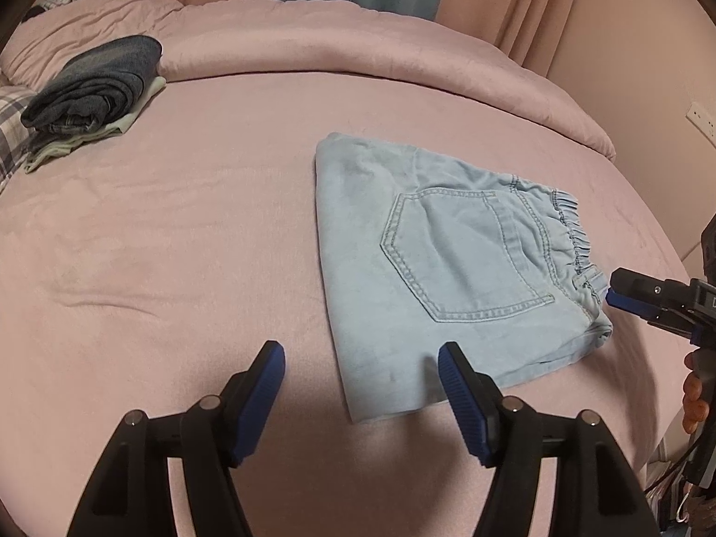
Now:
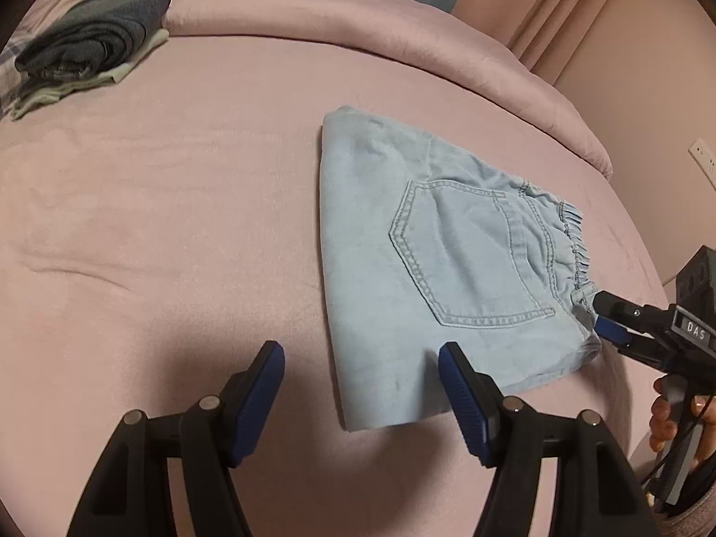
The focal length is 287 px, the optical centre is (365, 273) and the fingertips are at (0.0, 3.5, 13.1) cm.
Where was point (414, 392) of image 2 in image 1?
[409, 383]
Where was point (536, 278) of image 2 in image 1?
[534, 268]
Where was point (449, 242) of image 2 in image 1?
[440, 245]
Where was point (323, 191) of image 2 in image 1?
[319, 214]
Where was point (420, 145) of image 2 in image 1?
[406, 158]
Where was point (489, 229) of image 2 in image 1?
[481, 228]
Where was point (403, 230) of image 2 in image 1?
[393, 239]
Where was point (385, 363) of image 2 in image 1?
[380, 359]
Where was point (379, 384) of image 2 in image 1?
[375, 377]
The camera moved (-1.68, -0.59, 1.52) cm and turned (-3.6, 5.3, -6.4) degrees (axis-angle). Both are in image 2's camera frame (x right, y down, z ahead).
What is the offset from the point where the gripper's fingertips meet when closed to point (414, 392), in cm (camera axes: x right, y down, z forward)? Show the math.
Same point in image 1: (409, 383)
Lens distortion: small
With the camera's turn undone = (409, 383) rotated by (3.6, -5.3, 6.4) degrees = (370, 365)
Parallax in x = 370 − 414 = -44 px
Pixels from centre = 370 − 365 = 5 px
Depth = (focal length × move right − pixels from centre × move ahead) ÷ parallax = (287 × (-1.68) − 5 × 1.52) ÷ (-44) = (-482.16 − 7.6) ÷ (-44) = -489.76 ÷ (-44) = 11.1 cm
Right of the camera ≈ 2.1 cm
Down from the camera ≈ 4.9 cm
Offset = (right, down, depth) − fingertips = (2.1, 4.9, 11.1) − (0.0, 3.5, 13.1) = (2.1, 1.4, -2.0) cm
Between the fingers? maybe
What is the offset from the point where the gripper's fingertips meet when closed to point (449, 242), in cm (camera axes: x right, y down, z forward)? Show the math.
Same point in image 1: (440, 245)
Lens distortion: small
With the camera's turn undone = (440, 245) rotated by (3.6, -5.3, 6.4) degrees = (416, 234)
Parallax in x = 416 − 449 = -33 px
Pixels from centre = 416 − 365 = 51 px
Depth = (focal length × move right − pixels from centre × move ahead) ÷ parallax = (287 × (-1.68) − 51 × 1.52) ÷ (-33) = (-482.16 − 77.52) ÷ (-33) = -559.68 ÷ (-33) = 17.0 cm
Right of the camera ≈ 5.2 cm
Down from the camera ≈ -1.9 cm
Offset = (right, down, depth) − fingertips = (5.2, -1.9, 17.0) − (0.0, 3.5, 13.1) = (5.2, -5.4, 3.9) cm
Between the fingers? no
